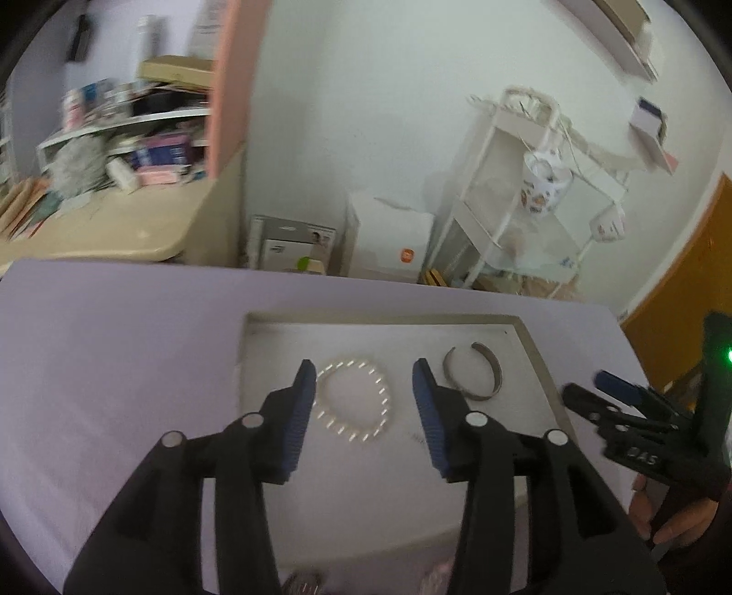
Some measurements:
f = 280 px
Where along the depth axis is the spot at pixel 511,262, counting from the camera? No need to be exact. roughly 533 millimetres
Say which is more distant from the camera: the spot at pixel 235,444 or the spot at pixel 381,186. the spot at pixel 381,186
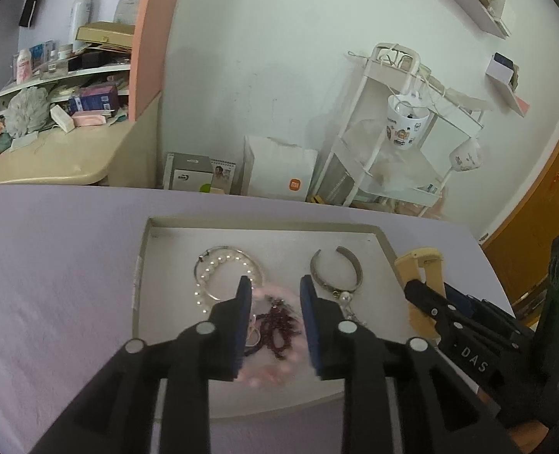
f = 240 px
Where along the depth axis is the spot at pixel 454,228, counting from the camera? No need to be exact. roughly 474 millimetres
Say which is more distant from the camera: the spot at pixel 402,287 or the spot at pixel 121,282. the spot at pixel 402,287
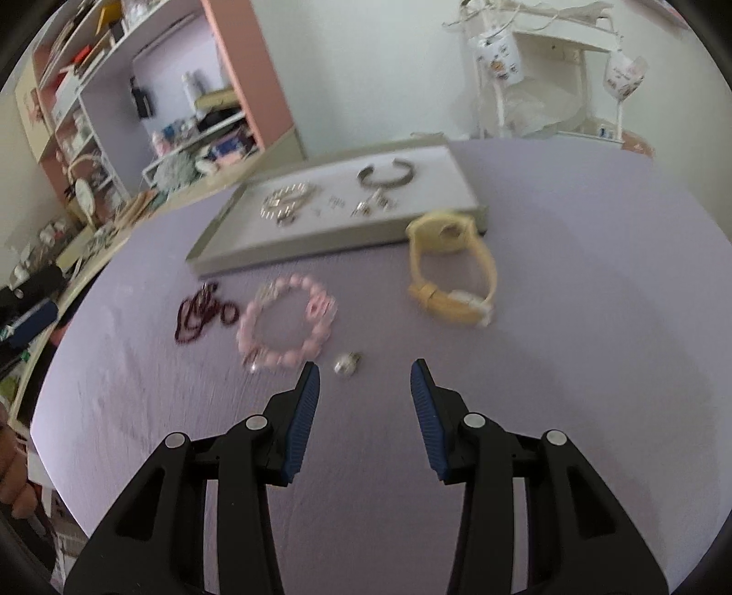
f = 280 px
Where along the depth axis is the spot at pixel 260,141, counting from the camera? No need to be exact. roughly 596 millimetres
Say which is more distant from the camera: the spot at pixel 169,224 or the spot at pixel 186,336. the spot at pixel 169,224
